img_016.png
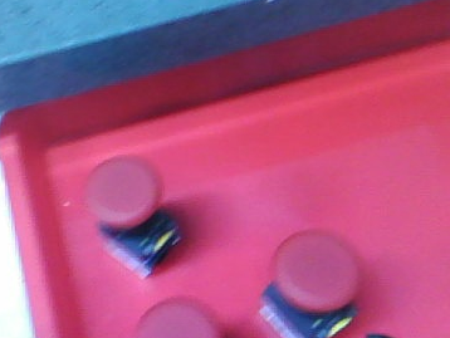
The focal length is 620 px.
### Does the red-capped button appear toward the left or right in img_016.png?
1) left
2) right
1

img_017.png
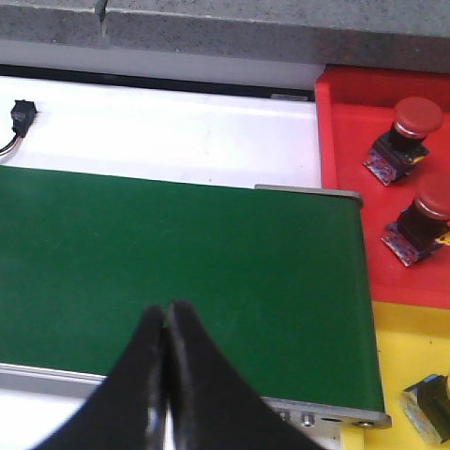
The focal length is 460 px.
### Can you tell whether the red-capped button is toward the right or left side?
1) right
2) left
1

